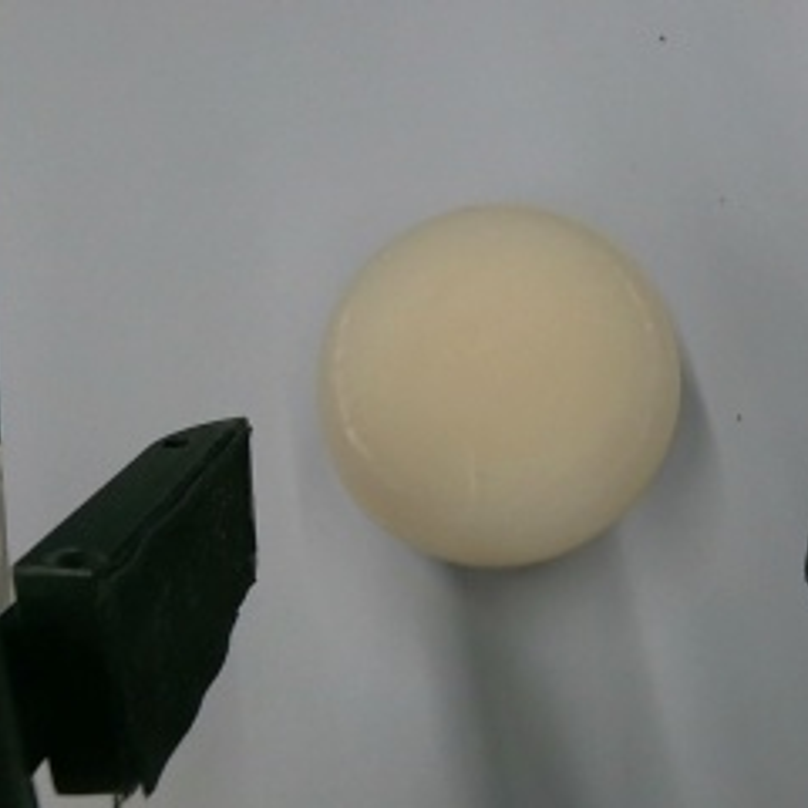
Side to side, the width of the soap bar @ (499,385) is about 61 millimetres.
In camera coordinates, the soap bar @ (499,385) has a depth of 120 millimetres.
